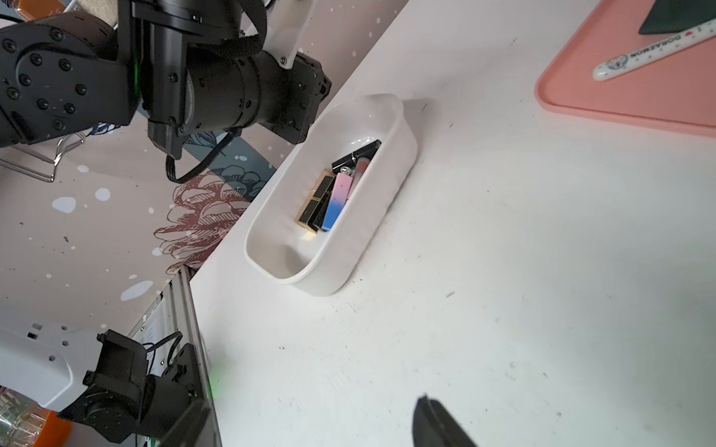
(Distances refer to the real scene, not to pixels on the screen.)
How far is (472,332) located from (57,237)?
0.68m

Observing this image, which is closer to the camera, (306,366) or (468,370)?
(468,370)

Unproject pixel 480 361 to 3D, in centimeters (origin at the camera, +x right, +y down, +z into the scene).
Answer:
(9.0, 9.7, 27.3)

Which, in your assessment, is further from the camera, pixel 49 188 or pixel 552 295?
pixel 49 188

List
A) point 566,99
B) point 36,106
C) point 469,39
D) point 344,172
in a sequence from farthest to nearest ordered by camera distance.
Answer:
point 469,39 > point 344,172 > point 566,99 > point 36,106

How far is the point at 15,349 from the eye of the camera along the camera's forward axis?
10.81 inches

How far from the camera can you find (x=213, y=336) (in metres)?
0.49

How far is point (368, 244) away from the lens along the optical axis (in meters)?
0.40

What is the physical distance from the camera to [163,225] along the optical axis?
2.076ft

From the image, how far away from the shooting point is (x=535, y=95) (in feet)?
1.17

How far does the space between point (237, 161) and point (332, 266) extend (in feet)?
1.33

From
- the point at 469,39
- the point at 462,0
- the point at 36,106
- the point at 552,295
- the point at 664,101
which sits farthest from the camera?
the point at 462,0

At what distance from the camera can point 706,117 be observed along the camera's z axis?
0.27 metres

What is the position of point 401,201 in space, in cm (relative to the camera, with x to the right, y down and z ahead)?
(4.8, -2.4, 40.6)

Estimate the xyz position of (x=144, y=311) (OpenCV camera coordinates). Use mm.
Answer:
(-454, 174, 673)

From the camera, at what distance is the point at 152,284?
26.06 inches

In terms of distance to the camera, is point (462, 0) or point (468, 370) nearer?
point (468, 370)

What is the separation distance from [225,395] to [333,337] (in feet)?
0.57

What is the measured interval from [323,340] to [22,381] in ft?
0.96

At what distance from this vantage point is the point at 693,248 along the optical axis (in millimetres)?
242

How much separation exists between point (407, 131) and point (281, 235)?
0.21 meters

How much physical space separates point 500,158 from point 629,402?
8.20 inches

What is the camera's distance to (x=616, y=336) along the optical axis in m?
0.24
